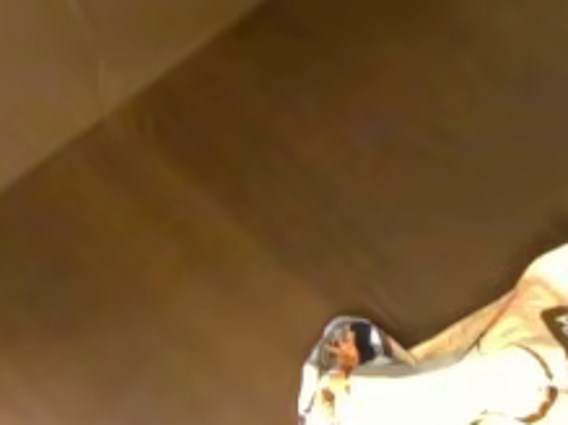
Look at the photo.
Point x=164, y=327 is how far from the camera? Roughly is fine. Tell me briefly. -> From the viewpoint of this photo, point x=164, y=327 is 60 cm away.
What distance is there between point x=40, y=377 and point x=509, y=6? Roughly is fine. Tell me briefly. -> The vector from point x=40, y=377 to point x=509, y=6 has a length of 48 cm.
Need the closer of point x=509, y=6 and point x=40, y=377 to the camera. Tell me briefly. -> Checking point x=509, y=6 against point x=40, y=377, the one with less depth is point x=40, y=377.
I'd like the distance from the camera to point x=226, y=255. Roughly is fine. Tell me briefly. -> The range from the camera to point x=226, y=255 is 62 cm.
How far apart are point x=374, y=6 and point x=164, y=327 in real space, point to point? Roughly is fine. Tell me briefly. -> The real-world distance between point x=374, y=6 and point x=164, y=327 is approximately 33 cm.
